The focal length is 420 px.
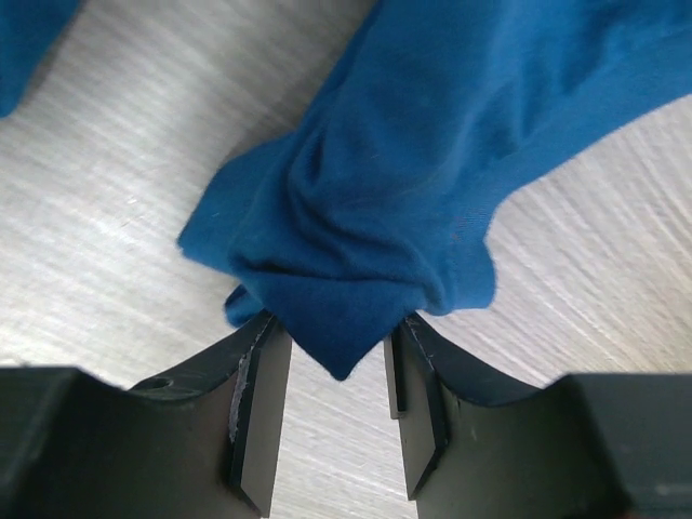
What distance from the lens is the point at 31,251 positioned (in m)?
0.140

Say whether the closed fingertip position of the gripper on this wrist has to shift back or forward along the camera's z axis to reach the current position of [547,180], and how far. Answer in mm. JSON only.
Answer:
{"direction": "forward", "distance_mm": 24}

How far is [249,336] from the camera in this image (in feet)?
0.344

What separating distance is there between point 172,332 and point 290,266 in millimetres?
65

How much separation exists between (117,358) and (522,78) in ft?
0.594

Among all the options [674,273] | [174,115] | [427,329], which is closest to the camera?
[427,329]

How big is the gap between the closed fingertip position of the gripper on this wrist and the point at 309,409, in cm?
7.0

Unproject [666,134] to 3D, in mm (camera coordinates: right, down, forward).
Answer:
(135, -53, 177)

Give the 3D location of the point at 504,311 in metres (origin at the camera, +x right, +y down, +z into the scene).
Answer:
(0.073, 0.025, 0.197)

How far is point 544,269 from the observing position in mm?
192

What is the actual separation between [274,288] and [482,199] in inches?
3.50

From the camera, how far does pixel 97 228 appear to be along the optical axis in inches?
5.59

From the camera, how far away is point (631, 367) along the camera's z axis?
23.4 cm

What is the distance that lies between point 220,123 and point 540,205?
0.430 ft

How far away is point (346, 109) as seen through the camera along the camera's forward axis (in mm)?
133

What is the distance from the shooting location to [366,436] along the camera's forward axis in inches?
8.25

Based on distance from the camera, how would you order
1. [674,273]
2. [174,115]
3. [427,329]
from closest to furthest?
1. [427,329]
2. [174,115]
3. [674,273]

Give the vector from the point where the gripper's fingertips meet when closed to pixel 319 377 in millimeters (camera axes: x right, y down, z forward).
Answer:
(-10, 35, 39)

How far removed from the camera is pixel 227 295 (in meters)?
0.163

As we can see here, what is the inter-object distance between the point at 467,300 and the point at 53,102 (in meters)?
0.163

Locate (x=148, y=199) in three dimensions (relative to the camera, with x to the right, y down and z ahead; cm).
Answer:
(-6.7, -2.0, 14.2)

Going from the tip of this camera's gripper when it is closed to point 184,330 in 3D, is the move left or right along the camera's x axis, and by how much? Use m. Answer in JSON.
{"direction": "left", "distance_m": 0.061}

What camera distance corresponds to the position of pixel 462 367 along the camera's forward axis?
0.282 feet

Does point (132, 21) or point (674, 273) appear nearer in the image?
point (132, 21)

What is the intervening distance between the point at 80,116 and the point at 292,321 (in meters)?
0.090

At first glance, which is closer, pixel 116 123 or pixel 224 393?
pixel 224 393
